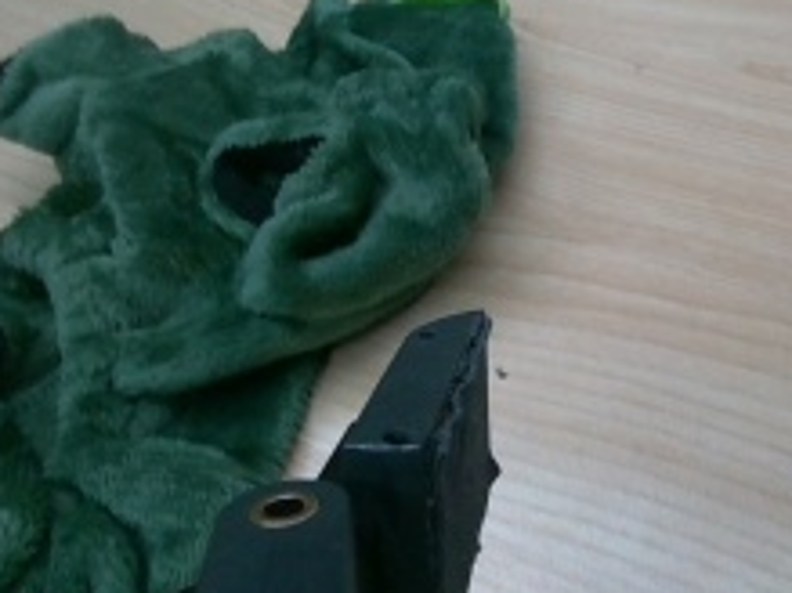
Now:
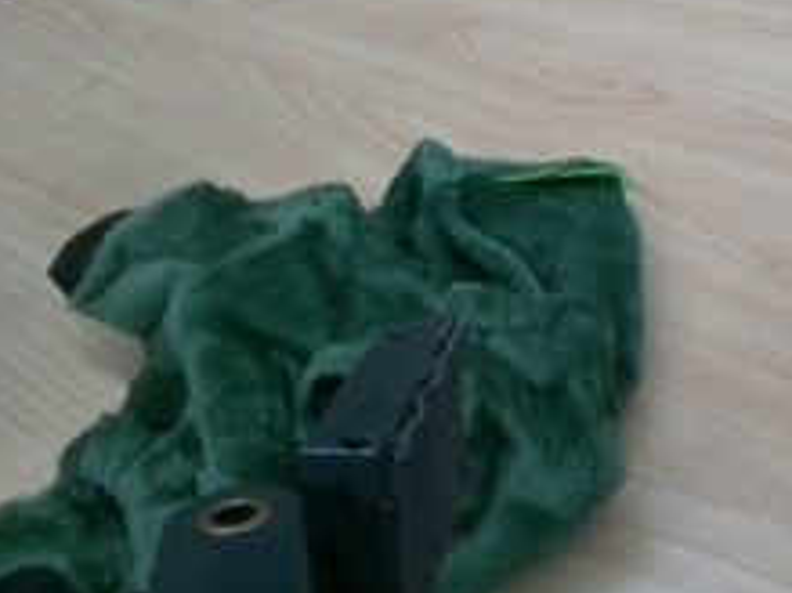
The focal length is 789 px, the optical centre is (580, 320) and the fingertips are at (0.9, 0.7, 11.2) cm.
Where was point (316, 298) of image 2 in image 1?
[218, 107]
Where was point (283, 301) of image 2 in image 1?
[187, 107]
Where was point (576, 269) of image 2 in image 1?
[455, 64]
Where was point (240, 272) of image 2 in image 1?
[145, 85]
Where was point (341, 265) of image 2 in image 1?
[243, 85]
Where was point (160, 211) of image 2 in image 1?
[66, 36]
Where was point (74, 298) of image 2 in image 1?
out of view
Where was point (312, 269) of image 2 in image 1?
[215, 86]
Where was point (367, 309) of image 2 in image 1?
[266, 113]
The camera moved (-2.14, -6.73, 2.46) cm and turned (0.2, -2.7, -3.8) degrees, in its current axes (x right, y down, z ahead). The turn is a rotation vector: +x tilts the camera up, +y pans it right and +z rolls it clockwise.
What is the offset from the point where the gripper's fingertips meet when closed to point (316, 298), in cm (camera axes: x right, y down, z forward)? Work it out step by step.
Same point in image 1: (218, 107)
Lens distortion: small
With the camera's turn undone = (218, 107) rotated by (-0.2, 2.7, 3.8) degrees = (277, 92)
Shift in y = 92 - 298 = -206 px
Pixels from centre = 92 - 320 = -228 px
Depth = (focal length * move down - pixels from centre * move ahead) / shift = (789 * (-6.73) - (-228) * 2.46) / (-206) = (-5309.97 - (-560.88)) / (-206) = -4749.09 / (-206) = 23.1 cm
Right of the camera = (x - centre x) * depth / focal length = (316 - 580) * 23.1 / 789 = -7.7 cm
Down from the camera = (y - centre y) * depth / focal length = (298 - 320) * 23.1 / 789 = -0.6 cm
From the fingertips = (right, down, depth) - fingertips = (-7.7, -0.6, 23.1) - (0.9, 0.7, 11.2) = (-8.6, -1.3, 11.9) cm
Between the fingers? no
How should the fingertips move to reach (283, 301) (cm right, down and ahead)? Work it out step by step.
Same point in image 1: (187, 107)
Lens distortion: small
With the camera's turn undone = (187, 107) rotated by (-0.2, 2.7, 3.8) degrees = (247, 91)
Shift in y = 91 - 301 = -210 px
Pixels from centre = 91 - 320 = -229 px
Depth = (focal length * move down - pixels from centre * move ahead) / shift = (789 * (-6.73) - (-229) * 2.46) / (-210) = (-5309.97 - (-563.34)) / (-210) = -4746.63 / (-210) = 22.6 cm
Right of the camera = (x - centre x) * depth / focal length = (283 - 580) * 22.6 / 789 = -8.5 cm
Down from the camera = (y - centre y) * depth / focal length = (301 - 320) * 22.6 / 789 = -0.5 cm
From the fingertips = (right, down, depth) - fingertips = (-8.5, -0.5, 22.6) - (0.9, 0.7, 11.2) = (-9.4, -1.2, 11.4) cm
Between the fingers? no
